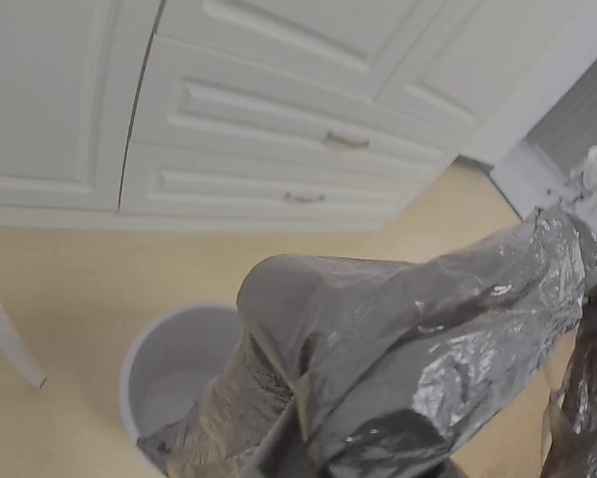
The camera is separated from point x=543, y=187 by 128.3 inches.
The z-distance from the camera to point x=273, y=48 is 16.6 inches.
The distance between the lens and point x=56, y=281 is 21.5 inches.
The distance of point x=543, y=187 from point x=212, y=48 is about 168.2 inches.
